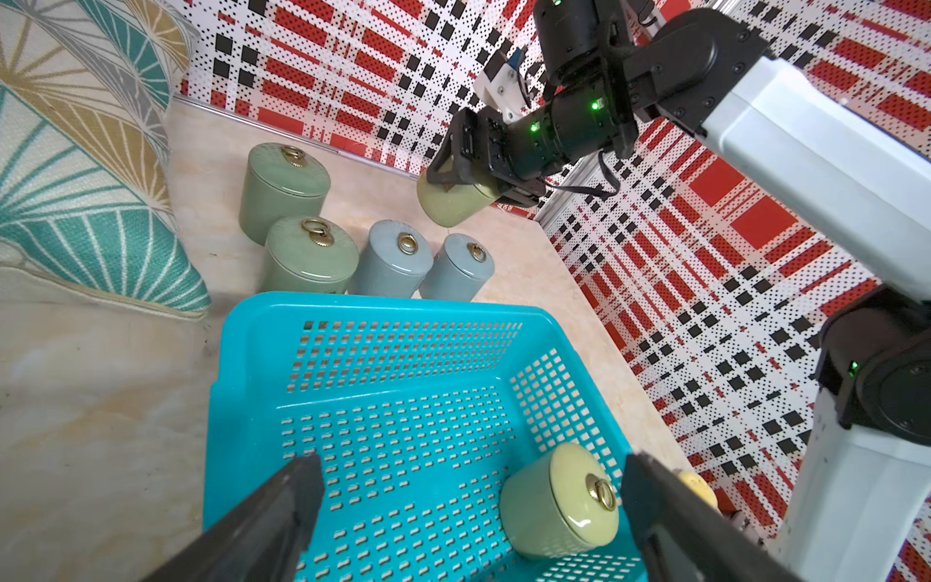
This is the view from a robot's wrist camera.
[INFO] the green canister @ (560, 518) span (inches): 4
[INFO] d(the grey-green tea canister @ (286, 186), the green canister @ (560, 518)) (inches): 15
